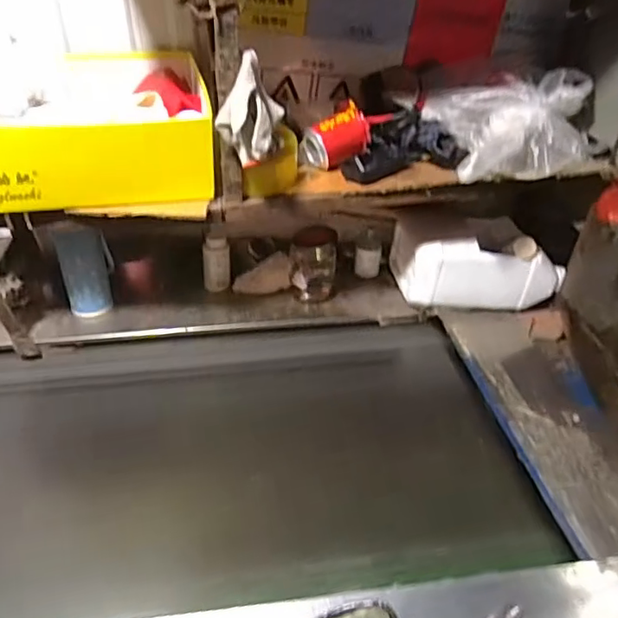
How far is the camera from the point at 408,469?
790mm

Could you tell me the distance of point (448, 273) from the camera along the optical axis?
989 mm

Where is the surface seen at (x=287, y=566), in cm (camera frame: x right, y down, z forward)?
(-2.8, 33.9, 75.1)

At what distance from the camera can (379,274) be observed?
1125 mm

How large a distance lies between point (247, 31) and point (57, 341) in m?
0.587

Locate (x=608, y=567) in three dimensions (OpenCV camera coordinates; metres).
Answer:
(0.334, 0.289, 0.650)

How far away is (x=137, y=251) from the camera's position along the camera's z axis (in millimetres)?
1028

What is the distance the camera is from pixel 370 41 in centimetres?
93.9

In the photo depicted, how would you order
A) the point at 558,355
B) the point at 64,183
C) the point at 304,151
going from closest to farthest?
1. the point at 64,183
2. the point at 304,151
3. the point at 558,355

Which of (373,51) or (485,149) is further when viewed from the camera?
(373,51)

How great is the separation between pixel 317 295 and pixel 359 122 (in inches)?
13.57

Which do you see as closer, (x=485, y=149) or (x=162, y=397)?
(x=485, y=149)

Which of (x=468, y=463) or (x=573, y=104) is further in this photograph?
(x=573, y=104)

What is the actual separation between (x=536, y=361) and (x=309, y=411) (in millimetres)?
396

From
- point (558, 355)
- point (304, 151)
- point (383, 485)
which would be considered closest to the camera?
point (383, 485)

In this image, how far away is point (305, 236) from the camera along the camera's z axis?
992 millimetres

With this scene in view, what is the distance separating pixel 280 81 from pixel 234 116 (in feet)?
1.043

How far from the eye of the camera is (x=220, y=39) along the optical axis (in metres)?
0.644

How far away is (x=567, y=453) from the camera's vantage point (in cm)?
78.9

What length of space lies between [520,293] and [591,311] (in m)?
0.116

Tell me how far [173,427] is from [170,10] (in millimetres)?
643

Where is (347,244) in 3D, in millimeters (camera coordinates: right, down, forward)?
(75, -127, 1125)

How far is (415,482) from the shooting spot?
78.0 cm
